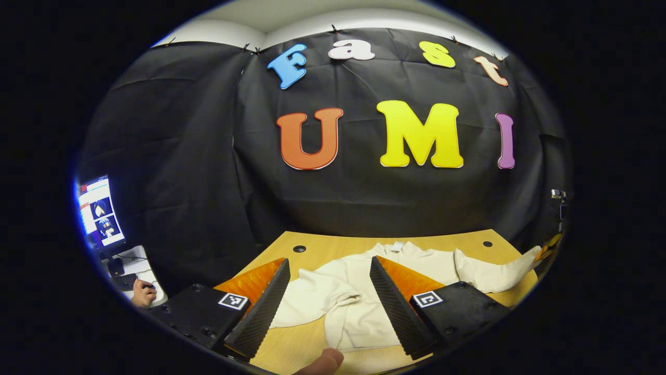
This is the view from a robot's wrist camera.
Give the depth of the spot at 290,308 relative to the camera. It's roughly 30 cm from the lens.
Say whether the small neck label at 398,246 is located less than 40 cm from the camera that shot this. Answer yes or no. No
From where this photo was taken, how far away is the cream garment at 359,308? About 29 cm from the camera.
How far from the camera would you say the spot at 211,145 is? Depth: 62 cm.
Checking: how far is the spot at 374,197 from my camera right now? I'd estimate 61 cm.
